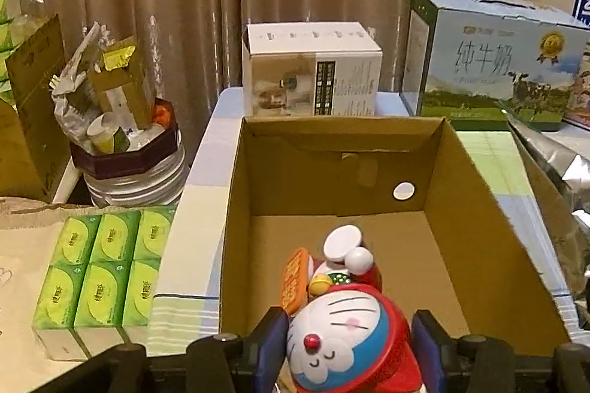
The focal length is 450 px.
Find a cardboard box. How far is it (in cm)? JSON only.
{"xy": [302, 69], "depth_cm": 57.8}
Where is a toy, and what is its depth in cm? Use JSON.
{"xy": [348, 336], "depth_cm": 13.3}
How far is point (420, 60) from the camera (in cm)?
64.9
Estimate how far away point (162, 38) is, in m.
1.45
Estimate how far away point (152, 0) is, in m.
1.34
